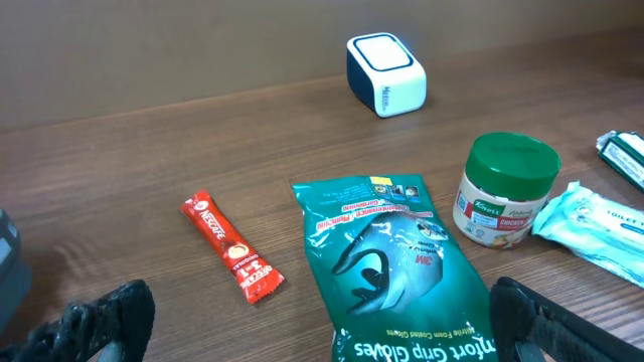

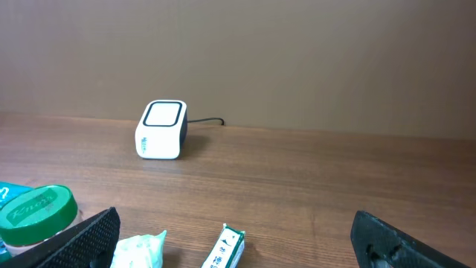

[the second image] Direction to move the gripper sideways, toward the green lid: left.
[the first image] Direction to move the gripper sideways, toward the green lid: right.
